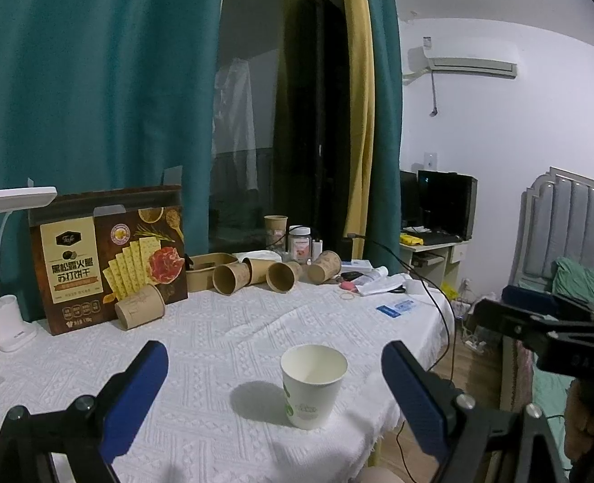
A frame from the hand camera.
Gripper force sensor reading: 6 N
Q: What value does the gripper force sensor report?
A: The gripper force sensor reports 6 N.
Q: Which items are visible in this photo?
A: Cups, a box, a tablecloth, curtains, a monitor, an air conditioner and a bed.
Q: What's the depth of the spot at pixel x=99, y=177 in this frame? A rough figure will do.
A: 19 inches
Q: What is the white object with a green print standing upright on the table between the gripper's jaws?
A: It is a paper cup.
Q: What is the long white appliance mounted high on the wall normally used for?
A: Cooling or heating the room.
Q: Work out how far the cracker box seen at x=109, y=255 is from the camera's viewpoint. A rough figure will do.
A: 17 inches
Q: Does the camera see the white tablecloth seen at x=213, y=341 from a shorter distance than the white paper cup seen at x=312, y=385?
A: no
